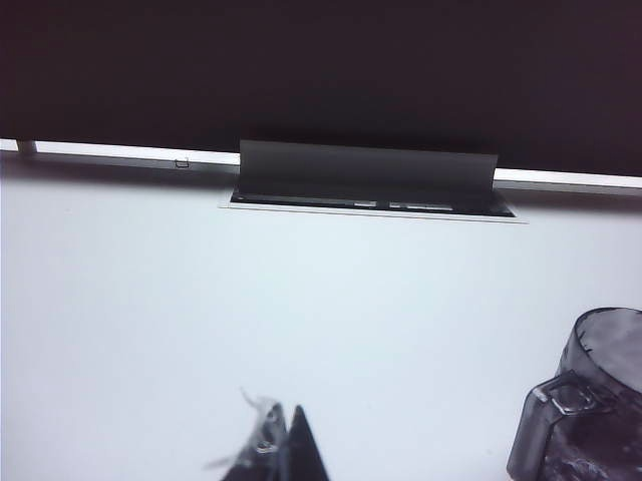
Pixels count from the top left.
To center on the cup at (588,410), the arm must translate right.
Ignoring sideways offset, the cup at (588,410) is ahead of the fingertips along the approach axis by 82 mm.
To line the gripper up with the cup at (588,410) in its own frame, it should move 127 mm to the right and 90 mm down.
